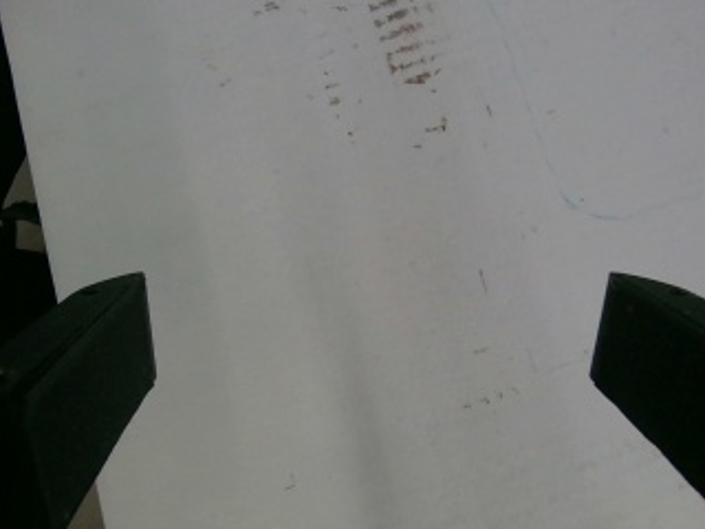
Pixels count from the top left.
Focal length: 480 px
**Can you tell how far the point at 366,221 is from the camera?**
282 mm.

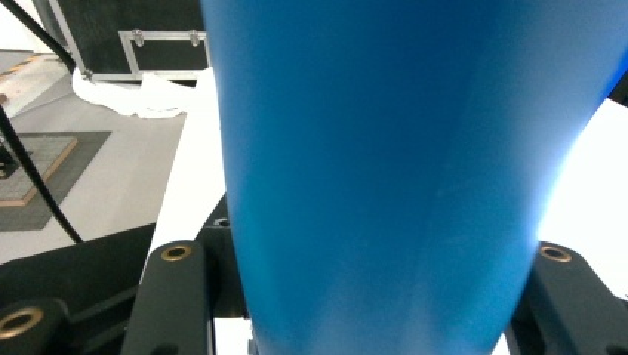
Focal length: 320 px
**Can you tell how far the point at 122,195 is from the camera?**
1273 mm.

